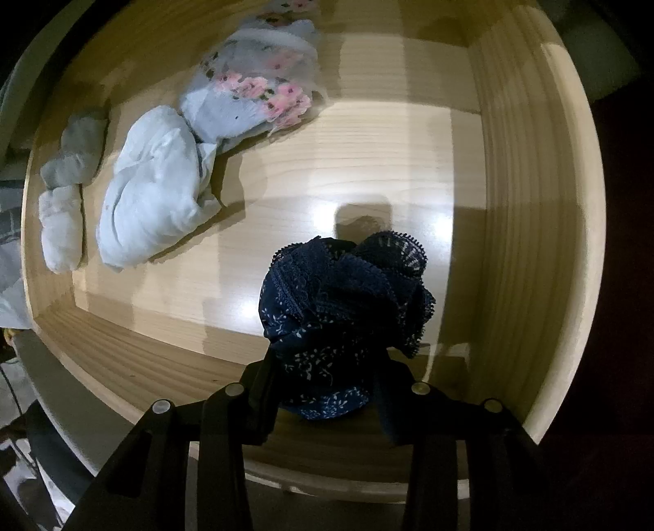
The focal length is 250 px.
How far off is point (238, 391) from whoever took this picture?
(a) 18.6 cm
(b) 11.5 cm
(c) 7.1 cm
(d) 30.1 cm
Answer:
(c)
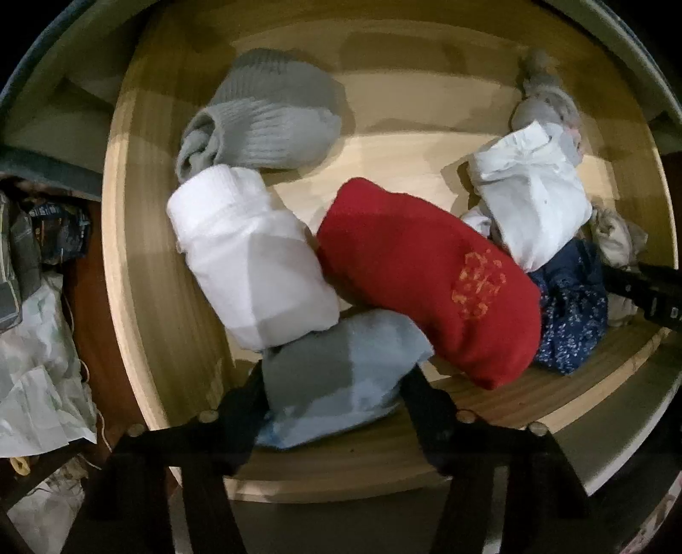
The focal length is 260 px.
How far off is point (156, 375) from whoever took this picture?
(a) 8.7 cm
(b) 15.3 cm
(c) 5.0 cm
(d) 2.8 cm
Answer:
(a)
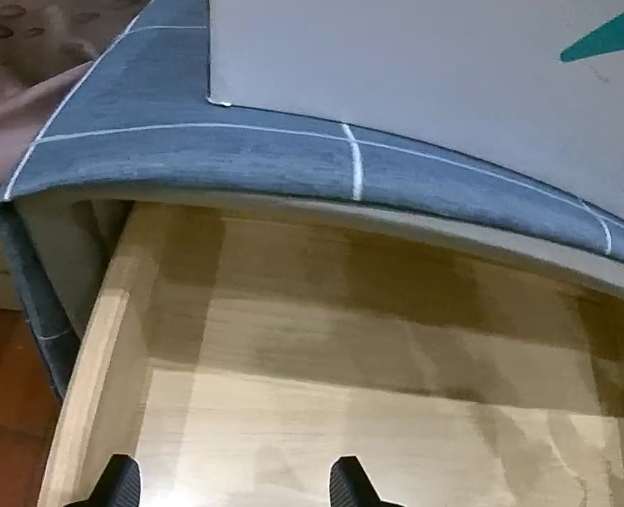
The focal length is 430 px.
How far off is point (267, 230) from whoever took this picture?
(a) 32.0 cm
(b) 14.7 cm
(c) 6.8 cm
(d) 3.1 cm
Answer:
(a)
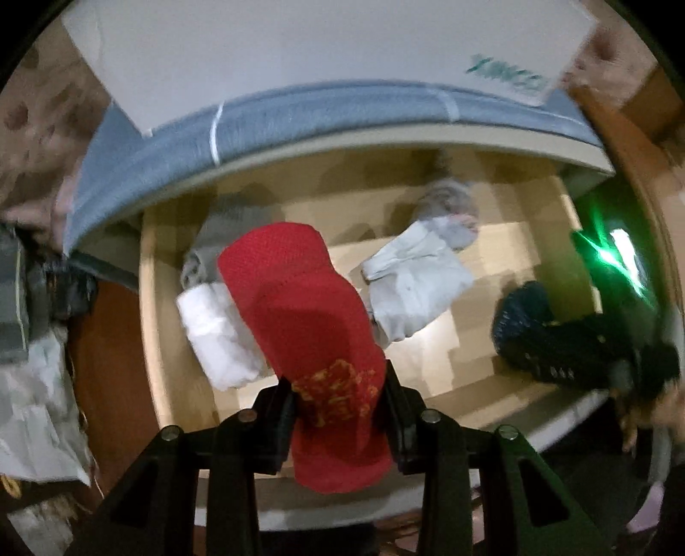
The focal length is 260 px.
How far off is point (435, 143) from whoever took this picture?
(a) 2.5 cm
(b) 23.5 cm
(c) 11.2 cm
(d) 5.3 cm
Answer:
(c)
